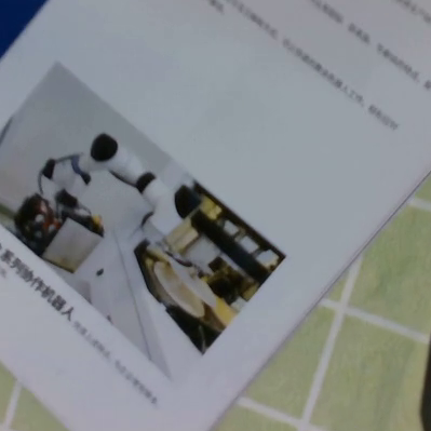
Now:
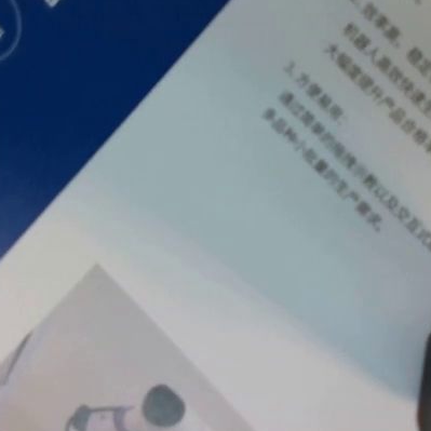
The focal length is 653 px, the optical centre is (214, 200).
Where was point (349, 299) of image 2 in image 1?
[210, 56]
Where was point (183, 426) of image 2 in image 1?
[117, 157]
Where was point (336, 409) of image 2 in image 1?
[209, 125]
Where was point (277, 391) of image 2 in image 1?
[174, 122]
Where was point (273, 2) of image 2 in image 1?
out of view
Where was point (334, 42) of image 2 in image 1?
out of view
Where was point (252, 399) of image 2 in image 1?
[159, 130]
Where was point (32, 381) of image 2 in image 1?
[14, 150]
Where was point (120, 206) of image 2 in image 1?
[69, 24]
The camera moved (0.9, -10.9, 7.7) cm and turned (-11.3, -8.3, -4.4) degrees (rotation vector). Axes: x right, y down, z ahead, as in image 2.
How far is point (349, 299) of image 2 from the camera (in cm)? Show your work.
In image 1: (210, 56)
Lens distortion: small
Corrected for the turn = (210, 56) rotated by (11.3, 8.3, 4.4) degrees = (326, -86)
Parallax in y = -86 - 299 = -385 px
Pixels from centre = -86 - 200 = -286 px
Depth = (focal length * move down - pixels from centre * move ahead) / parallax = (653 * (-10.9) - (-286) * 7.7) / (-385) = (-7117.7 - (-2202.2)) / (-385) = -4915.5 / (-385) = 12.8 cm
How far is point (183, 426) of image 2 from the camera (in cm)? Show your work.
In image 1: (117, 157)
Lens distortion: small
Corrected for the turn = (117, 157) rotated by (11.3, 8.3, 4.4) degrees = (220, 21)
Parallax in y = 21 - 426 = -405 px
Pixels from centre = 21 - 200 = -179 px
Depth = (focal length * move down - pixels from centre * move ahead) / parallax = (653 * (-10.9) - (-179) * 7.7) / (-405) = (-7117.7 - (-1378.3)) / (-405) = -5739.4 / (-405) = 14.2 cm
